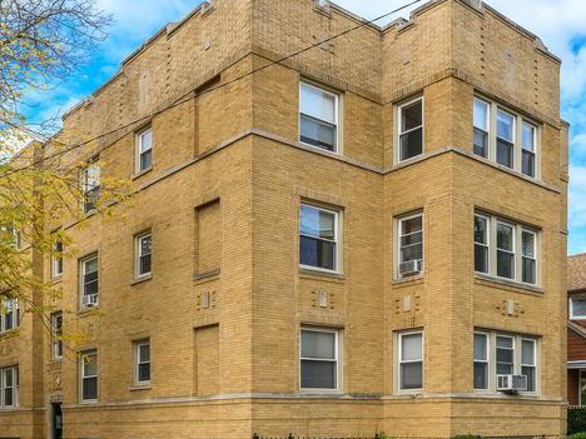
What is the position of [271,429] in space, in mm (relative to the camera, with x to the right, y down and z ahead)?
(-448, 4301, 17589)

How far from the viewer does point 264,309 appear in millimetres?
17963

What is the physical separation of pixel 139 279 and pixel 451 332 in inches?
314

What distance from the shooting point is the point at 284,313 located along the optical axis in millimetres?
18376

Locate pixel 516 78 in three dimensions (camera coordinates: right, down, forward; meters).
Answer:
(5.63, -3.56, 22.08)

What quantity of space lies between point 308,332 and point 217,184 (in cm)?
387

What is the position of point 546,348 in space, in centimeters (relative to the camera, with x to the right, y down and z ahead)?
(635, 323, 2177)

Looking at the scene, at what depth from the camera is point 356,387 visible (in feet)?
63.9

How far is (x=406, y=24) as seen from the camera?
2094 centimetres

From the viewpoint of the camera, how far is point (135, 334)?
21.7m

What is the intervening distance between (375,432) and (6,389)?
1533cm

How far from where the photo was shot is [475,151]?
20.6 m

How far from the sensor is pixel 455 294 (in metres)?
19.0

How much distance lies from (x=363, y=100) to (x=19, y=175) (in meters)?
8.28

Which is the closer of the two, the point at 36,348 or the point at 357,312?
the point at 357,312

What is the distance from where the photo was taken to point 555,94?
23339mm

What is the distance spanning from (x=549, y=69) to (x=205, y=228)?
33.9 feet

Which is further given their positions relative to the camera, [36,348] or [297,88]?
[36,348]

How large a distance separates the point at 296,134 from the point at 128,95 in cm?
639

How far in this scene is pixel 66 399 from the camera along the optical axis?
2467cm
